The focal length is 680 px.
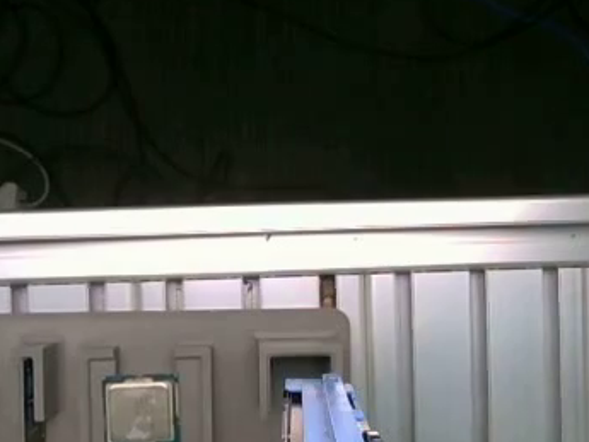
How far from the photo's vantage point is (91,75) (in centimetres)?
118.7

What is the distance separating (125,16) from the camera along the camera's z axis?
1.194 meters

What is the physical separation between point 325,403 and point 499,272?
185 mm

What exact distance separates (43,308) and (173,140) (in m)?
0.864

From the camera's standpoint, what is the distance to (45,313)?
1.114 ft

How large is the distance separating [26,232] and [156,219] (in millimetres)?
67

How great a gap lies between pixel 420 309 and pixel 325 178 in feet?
2.772

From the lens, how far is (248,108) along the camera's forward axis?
3.912 ft

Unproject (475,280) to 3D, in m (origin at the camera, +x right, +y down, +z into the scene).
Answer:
(0.096, 0.032, 0.358)

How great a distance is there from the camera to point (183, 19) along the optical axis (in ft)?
3.925

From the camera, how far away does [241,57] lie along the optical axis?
119.7cm

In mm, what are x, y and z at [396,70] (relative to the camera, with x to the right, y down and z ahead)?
(180, -263, 1210)

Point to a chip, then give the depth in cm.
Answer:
[139,412], 32.3 cm

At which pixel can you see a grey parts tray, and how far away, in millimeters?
(7, 347), 333 millimeters

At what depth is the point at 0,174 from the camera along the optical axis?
3.851 feet

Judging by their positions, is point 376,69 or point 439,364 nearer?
point 439,364

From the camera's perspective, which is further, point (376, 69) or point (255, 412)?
point (376, 69)

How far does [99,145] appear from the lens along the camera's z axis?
1.180m
